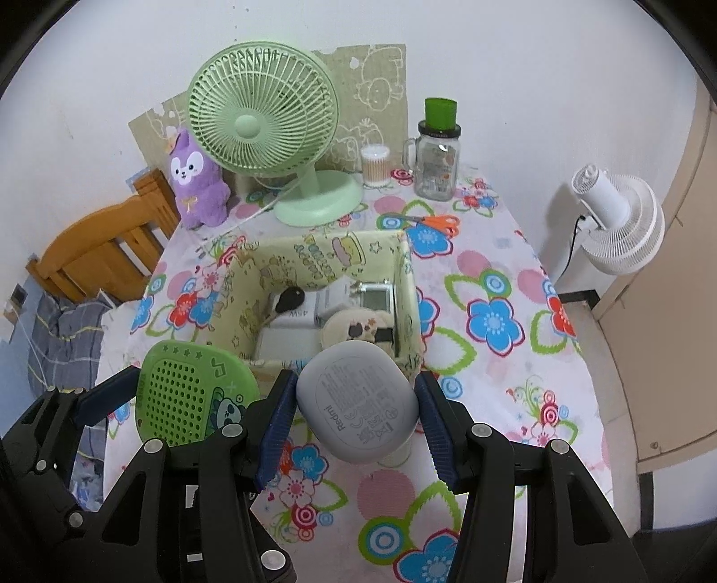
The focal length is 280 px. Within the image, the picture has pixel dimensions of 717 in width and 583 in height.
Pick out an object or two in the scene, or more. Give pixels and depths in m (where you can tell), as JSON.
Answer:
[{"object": "clear glass jar", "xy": [437, 164]}, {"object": "storage box", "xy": [406, 287], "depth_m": 0.249}]

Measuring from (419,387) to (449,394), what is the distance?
198 mm

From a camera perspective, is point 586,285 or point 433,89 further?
point 586,285

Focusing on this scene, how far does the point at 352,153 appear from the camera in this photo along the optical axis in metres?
0.53

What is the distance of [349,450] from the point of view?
0.327ft

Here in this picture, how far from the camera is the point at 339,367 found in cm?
10.9

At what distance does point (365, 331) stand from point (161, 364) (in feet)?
0.67

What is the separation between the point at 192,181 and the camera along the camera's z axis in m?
0.43

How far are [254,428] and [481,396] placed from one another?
26.6cm

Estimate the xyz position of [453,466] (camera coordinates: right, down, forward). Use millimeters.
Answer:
(28, 46, 67)

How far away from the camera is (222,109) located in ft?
0.81

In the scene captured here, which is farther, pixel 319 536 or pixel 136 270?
pixel 136 270

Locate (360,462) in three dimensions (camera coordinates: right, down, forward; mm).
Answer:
(2, 64, 101)

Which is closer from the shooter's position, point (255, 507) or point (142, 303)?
point (255, 507)

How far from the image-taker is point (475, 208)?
45.1 centimetres

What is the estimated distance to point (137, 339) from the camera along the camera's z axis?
369mm

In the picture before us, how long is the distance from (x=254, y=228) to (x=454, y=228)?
0.36 metres

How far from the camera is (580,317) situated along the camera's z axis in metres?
1.06
